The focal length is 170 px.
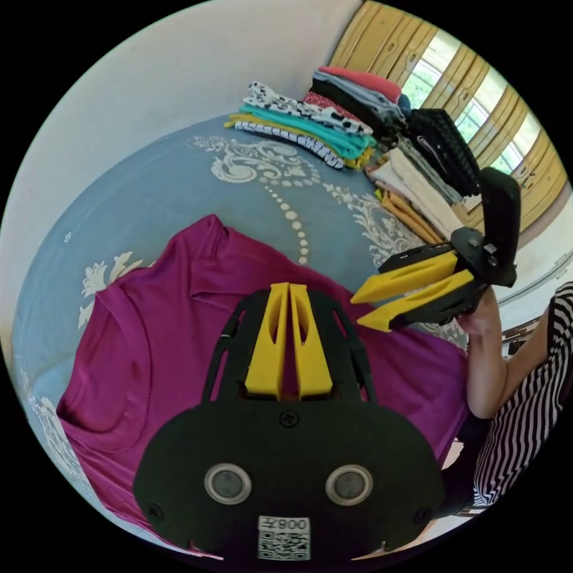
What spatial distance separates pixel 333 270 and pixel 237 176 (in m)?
0.237

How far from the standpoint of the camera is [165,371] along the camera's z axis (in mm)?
127

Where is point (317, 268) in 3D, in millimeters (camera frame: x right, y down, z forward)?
(40, -24, 219)

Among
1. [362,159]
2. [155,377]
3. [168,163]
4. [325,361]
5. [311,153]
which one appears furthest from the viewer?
[311,153]

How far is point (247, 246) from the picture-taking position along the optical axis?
19.1 centimetres

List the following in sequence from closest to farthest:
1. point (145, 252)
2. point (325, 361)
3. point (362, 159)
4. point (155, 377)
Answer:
point (325, 361) → point (155, 377) → point (145, 252) → point (362, 159)

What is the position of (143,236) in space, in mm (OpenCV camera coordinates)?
(-202, -71, 179)

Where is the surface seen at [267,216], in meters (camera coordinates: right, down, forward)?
(-0.028, -0.104, 0.238)

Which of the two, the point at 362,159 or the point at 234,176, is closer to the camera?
the point at 234,176

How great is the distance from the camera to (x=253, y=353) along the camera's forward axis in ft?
0.243

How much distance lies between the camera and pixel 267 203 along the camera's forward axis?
0.248m

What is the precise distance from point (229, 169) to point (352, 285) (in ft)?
0.995

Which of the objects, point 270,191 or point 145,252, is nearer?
point 145,252

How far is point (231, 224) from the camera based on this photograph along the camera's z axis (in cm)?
21.8

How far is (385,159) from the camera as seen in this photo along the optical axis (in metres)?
0.416

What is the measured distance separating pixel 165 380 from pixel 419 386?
331 mm

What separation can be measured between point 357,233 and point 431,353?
0.244 m

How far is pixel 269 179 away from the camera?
27.6 cm

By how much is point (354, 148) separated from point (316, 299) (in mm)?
384

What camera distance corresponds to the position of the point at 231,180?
25.5cm

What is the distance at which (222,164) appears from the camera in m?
0.271
